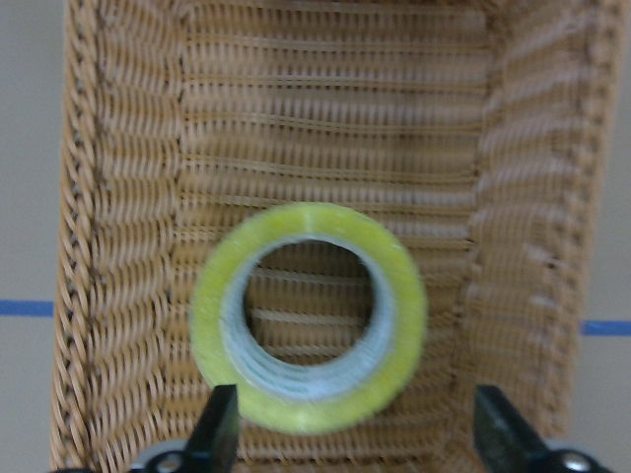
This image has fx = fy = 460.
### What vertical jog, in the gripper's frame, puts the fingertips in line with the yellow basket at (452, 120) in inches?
up by 4.6 in

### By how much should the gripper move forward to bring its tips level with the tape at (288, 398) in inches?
2.8 in

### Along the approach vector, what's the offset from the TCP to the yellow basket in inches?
5.2 in

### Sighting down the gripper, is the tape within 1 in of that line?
no

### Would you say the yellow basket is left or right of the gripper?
right

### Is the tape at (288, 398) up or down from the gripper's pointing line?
down

